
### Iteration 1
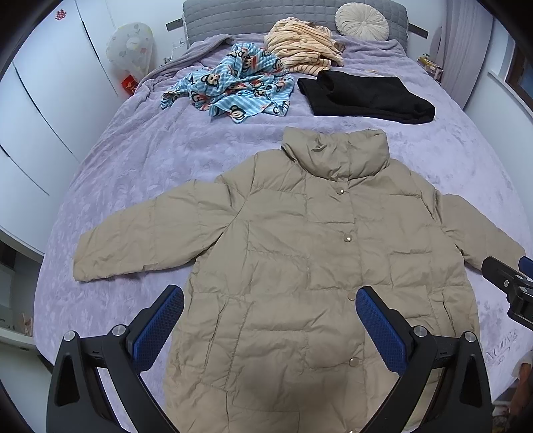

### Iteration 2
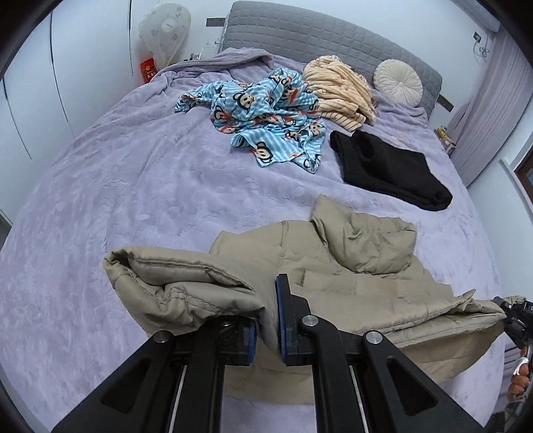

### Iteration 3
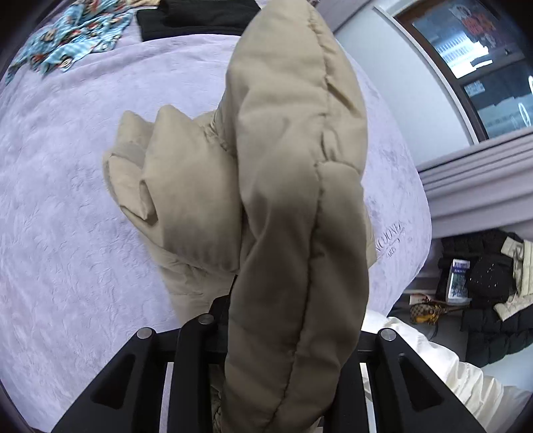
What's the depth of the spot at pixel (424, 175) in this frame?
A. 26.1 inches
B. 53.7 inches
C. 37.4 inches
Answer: C. 37.4 inches
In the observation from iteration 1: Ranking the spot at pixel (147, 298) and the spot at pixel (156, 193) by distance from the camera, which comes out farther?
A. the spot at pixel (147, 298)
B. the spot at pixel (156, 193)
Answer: B. the spot at pixel (156, 193)
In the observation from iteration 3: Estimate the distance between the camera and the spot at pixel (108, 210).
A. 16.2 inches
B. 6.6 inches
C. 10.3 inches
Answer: C. 10.3 inches
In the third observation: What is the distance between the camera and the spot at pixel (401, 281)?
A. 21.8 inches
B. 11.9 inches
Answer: A. 21.8 inches
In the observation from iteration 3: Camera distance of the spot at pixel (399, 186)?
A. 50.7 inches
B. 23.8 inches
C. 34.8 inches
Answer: B. 23.8 inches
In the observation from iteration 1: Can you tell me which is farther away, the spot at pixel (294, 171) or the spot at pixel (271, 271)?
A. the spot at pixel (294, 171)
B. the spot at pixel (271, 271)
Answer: A. the spot at pixel (294, 171)
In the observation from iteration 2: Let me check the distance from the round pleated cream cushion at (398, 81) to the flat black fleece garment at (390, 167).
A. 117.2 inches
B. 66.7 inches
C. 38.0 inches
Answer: C. 38.0 inches
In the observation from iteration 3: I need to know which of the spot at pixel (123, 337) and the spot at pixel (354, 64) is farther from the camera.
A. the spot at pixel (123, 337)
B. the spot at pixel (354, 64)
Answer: B. the spot at pixel (354, 64)
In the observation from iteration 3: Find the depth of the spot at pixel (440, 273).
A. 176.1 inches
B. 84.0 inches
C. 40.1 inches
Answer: C. 40.1 inches
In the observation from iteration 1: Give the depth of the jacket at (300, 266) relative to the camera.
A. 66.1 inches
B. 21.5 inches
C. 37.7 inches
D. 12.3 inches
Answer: D. 12.3 inches
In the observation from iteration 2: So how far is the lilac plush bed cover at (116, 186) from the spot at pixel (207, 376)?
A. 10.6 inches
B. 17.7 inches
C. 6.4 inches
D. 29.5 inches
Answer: B. 17.7 inches
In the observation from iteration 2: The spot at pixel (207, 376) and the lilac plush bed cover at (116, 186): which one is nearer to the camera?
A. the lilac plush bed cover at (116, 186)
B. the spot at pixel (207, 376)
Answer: B. the spot at pixel (207, 376)
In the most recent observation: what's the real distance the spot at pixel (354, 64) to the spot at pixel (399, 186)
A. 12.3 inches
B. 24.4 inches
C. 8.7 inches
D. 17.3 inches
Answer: B. 24.4 inches
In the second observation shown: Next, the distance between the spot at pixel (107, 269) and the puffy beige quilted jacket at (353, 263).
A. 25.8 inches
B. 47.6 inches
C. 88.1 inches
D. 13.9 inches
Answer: D. 13.9 inches
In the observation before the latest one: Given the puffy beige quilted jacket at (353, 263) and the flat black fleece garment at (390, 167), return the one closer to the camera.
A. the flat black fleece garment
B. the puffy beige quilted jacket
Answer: B. the puffy beige quilted jacket
